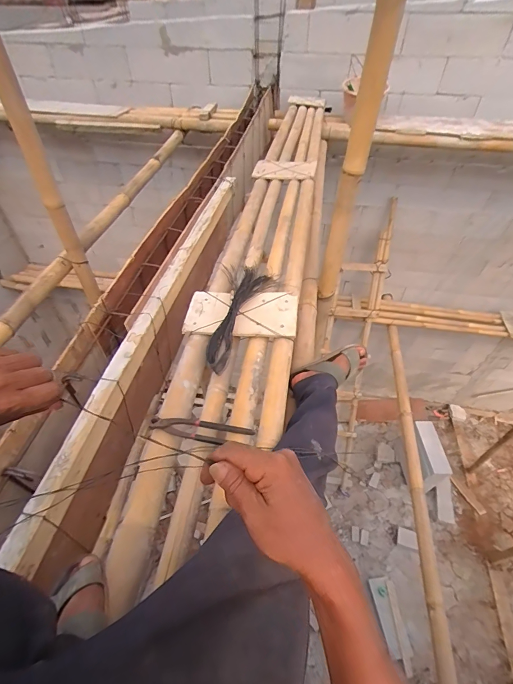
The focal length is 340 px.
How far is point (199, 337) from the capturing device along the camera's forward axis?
0.92m

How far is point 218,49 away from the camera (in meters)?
2.23

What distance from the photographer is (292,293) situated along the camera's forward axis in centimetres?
100.9

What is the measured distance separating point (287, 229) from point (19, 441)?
3.545ft

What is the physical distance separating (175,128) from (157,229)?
4.918 ft

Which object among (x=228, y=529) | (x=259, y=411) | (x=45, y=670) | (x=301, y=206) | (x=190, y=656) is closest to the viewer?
(x=45, y=670)

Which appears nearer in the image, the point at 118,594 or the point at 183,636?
the point at 183,636

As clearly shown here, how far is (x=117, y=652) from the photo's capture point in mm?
349

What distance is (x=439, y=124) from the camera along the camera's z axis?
2138mm

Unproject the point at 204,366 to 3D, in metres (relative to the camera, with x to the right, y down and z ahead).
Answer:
(-0.133, 0.063, 0.868)

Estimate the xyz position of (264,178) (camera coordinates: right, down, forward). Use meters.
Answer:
(0.035, -0.756, 1.587)

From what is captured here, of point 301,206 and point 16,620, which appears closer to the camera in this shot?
point 16,620

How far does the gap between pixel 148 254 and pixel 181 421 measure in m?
0.60

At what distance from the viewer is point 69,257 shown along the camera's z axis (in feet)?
4.59

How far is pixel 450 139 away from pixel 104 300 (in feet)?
7.41

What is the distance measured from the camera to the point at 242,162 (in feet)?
5.64

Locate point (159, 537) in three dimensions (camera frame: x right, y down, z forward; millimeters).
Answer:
(-172, 346, 607)

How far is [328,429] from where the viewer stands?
722mm

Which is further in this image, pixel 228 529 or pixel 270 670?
pixel 228 529

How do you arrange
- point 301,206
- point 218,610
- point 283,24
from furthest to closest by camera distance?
point 283,24 → point 301,206 → point 218,610

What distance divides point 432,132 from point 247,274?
1.85 metres

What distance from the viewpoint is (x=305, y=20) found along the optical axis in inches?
82.61

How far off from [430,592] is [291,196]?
7.535ft
